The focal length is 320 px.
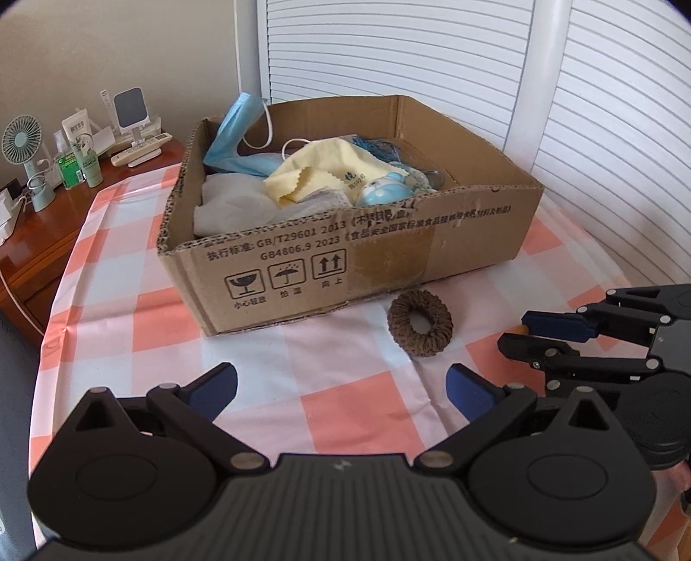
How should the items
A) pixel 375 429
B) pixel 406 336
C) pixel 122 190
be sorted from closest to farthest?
pixel 375 429 < pixel 406 336 < pixel 122 190

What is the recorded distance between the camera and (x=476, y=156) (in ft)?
0.83

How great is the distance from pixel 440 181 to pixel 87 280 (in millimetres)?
340

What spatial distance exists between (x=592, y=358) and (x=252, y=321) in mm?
193

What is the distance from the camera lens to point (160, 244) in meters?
0.14

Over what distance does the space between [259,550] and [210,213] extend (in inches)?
8.73

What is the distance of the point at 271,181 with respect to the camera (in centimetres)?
23.7

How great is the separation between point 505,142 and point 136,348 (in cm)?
49.7

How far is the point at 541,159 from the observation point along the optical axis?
1.178ft

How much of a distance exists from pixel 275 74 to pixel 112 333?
0.83 metres

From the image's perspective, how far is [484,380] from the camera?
0.10 metres

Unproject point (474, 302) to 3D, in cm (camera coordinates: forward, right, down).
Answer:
(22.0, 9.5, 1.0)

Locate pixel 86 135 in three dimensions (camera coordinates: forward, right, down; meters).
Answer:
(0.388, -0.455, -0.273)

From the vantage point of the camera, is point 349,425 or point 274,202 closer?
point 349,425

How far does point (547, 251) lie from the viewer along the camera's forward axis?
0.26 meters

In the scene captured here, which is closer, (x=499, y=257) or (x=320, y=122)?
(x=499, y=257)

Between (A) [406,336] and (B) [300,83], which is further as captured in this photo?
(B) [300,83]

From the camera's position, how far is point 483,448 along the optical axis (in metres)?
0.06

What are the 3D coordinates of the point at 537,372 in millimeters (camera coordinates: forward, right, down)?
(180, 129, 56)

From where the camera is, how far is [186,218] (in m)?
0.19

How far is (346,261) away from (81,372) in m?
0.20

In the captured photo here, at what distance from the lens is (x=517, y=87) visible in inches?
13.82

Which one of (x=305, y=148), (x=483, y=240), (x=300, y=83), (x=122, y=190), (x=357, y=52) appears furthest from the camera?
(x=300, y=83)
